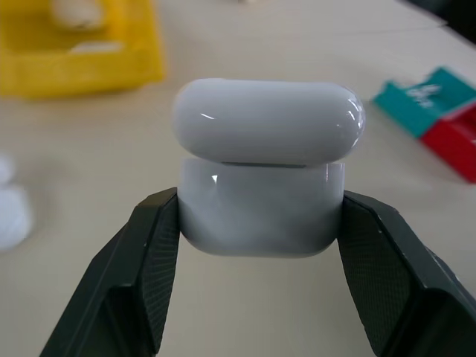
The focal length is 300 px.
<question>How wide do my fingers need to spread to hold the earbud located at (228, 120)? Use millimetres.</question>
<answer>22 mm.</answer>
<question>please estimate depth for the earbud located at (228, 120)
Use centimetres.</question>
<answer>7 cm.</answer>
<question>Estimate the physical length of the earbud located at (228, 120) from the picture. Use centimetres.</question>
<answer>5 cm.</answer>
